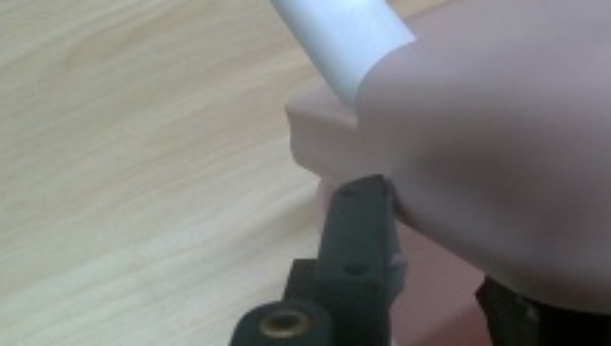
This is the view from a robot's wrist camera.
**Question:** how much further is the spot at <263, 68> than the spot at <378, 234> from the cam
In cm, please.
**Answer:** 26.5 centimeters

**Question:** is the spot at <567, 257> behind the spot at <54, 74> depth-wise
Write 1 for yes and 0 for no.
**Answer:** 0

**Question:** Along the viewing direction, how far away is the spot at <513, 167>? In cm, please.
**Answer:** 7.3 centimeters

**Question:** Depth estimate for the spot at <536, 161>, please. In cm, please.
**Answer:** 6.9 centimeters

**Question:** How much distance separates the camera from the spot at <333, 302>? In cm, please.
**Answer:** 7.8 centimeters

